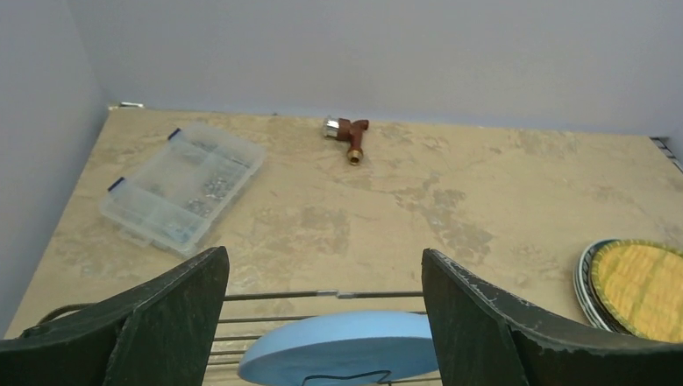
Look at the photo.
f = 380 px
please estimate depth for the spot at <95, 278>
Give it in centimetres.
45.9 centimetres

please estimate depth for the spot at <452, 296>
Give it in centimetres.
10.7 centimetres

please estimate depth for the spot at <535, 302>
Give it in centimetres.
52.3 centimetres

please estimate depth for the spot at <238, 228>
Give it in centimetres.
53.3 centimetres

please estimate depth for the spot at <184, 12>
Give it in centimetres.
56.8 centimetres

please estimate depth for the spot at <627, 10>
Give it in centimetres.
62.3 centimetres

